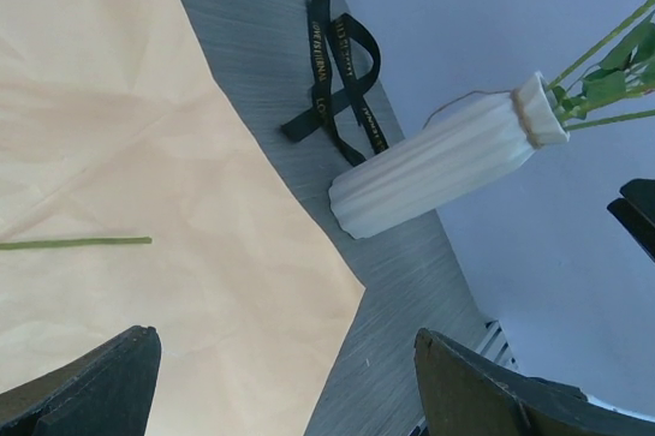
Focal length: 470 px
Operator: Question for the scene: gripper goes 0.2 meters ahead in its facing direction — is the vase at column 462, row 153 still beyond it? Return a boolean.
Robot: True
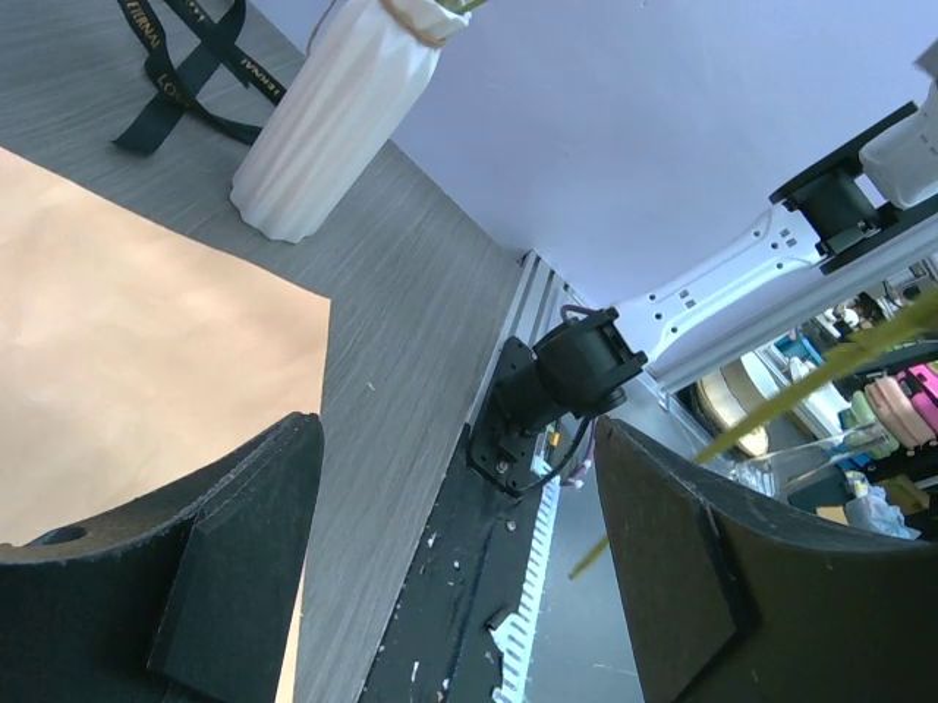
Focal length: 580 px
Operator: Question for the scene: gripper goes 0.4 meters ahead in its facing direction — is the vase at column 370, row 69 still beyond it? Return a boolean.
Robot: False
